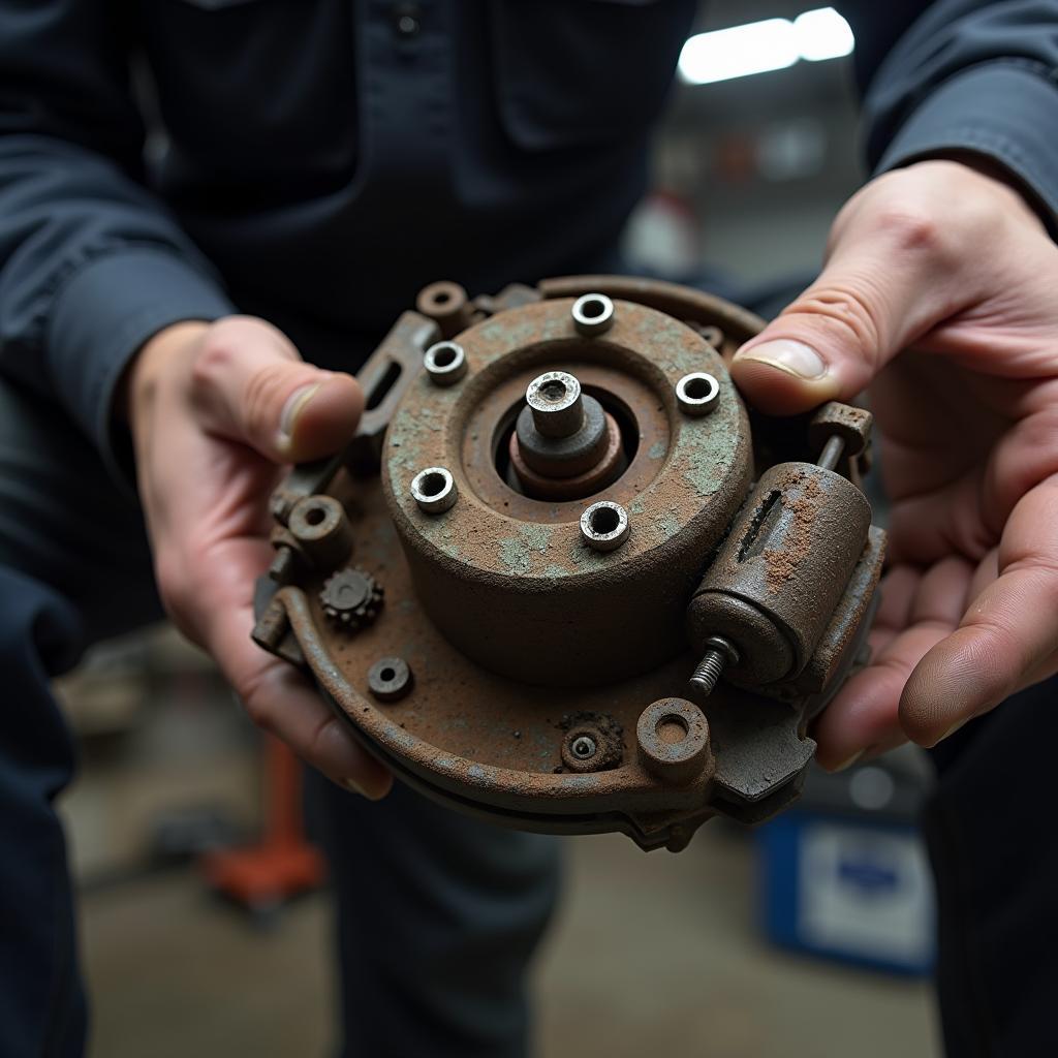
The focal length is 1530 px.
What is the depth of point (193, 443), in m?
0.58
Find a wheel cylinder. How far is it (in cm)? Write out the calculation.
Location: (781, 570)
Endpoints: (730, 678), (832, 471)
Size in the image = sqrt((832 - 730)**2 + (678 - 471)**2) = 231 px
Real size ~ 6.8 cm
Depth = focal length * real size / size in the image = 1530 * 6.8 / 231 = 45.0 cm
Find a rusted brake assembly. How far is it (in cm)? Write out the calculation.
Location: (580, 564)
Endpoints: (288, 479), (864, 645)
Size in the image = sqrt((864 - 288)**2 + (645 - 479)**2) = 599 px
Real size ~ 18.7 cm
Depth = focal length * real size / size in the image = 1530 * 18.7 / 599 = 47.8 cm
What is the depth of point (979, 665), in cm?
46.1
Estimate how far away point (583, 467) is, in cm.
48.5
